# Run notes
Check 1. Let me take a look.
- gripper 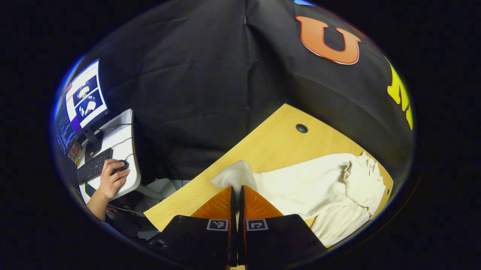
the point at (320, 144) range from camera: 38.1 cm
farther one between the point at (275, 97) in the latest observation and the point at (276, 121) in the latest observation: the point at (275, 97) in the latest observation
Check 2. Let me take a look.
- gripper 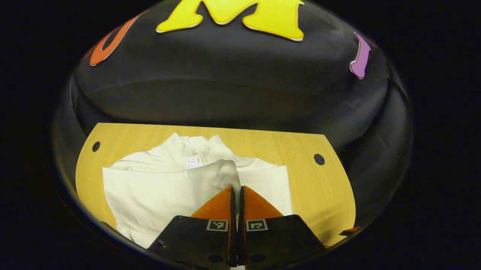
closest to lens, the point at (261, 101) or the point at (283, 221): the point at (283, 221)
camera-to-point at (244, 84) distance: 29.3 cm
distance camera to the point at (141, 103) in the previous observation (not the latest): 46.6 cm
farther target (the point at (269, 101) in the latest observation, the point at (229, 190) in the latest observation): the point at (269, 101) in the latest observation
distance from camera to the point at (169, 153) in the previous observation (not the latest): 79.8 cm
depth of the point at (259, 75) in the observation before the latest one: 58.7 cm
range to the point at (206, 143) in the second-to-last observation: 84.7 cm
